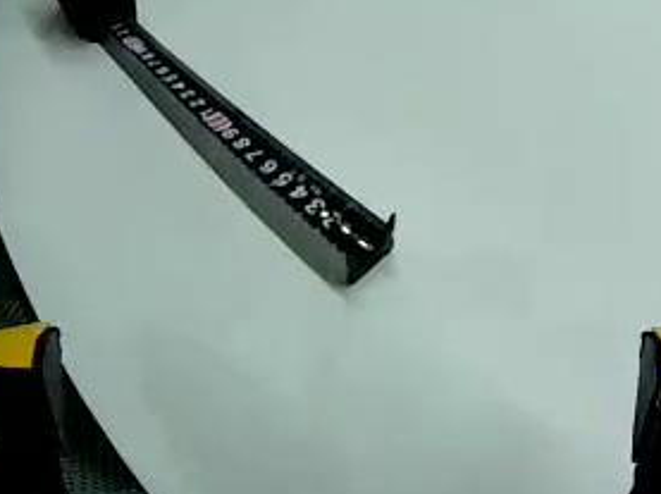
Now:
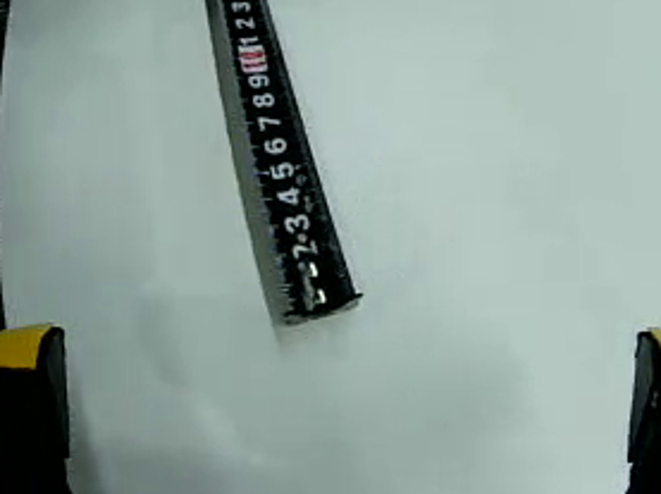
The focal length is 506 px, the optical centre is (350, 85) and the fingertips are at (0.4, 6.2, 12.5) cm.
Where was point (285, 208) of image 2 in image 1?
[300, 201]
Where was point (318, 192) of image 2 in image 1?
[319, 177]
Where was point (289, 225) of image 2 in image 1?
[310, 209]
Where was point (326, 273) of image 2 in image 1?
[360, 226]
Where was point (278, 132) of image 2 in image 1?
[265, 157]
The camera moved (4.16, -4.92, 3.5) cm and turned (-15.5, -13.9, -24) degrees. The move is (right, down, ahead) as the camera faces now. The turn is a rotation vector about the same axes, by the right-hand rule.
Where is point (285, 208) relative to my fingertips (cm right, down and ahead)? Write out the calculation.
Match in image 1: (300, 201)
Lens distortion: small
Corrected for the turn = (300, 201) rotated by (15.5, 13.9, 24) degrees = (406, 61)
Disparity in y = 61 - 208 = -147 px
Pixels from centre = 61 - 85 = -24 px
Depth = (focal length × move down - pixels from centre × move ahead) / disparity = (506 × (-4.92) - (-24) × 3.5) / (-147) = (-2489.52 - (-84)) / (-147) = -2405.52 / (-147) = 16.4 cm
Right of the camera = (x - centre x) × depth / focal length = (285 - 350) × 16.4 / 506 = -2.1 cm
Down from the camera = (y - centre y) × depth / focal length = (208 - 85) × 16.4 / 506 = 4.0 cm
From the fingertips = (right, down, depth) - fingertips = (-2.1, 4.0, 16.4) - (0.4, 6.2, 12.5) = (-2.5, -2.2, 3.9) cm
Would the fingertips close on that exact spot? no
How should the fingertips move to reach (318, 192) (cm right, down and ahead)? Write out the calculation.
Match in image 1: (319, 177)
Lens distortion: small
Corrected for the turn = (319, 177) rotated by (15.5, 13.9, 24) degrees = (433, 48)
Disparity in y = 48 - 192 = -144 px
Pixels from centre = 48 - 85 = -37 px
Depth = (focal length × move down - pixels from centre × move ahead) / disparity = (506 × (-4.92) - (-37) × 3.5) / (-144) = (-2489.52 - (-129.5)) / (-144) = -2360.02 / (-144) = 16.4 cm
Right of the camera = (x - centre x) × depth / focal length = (318 - 350) × 16.4 / 506 = -1.0 cm
Down from the camera = (y - centre y) × depth / focal length = (192 - 85) × 16.4 / 506 = 3.5 cm
From the fingertips = (right, down, depth) - fingertips = (-1.0, 3.5, 16.4) - (0.4, 6.2, 12.5) = (-1.4, -2.7, 3.9) cm
Would the fingertips close on that exact spot? no
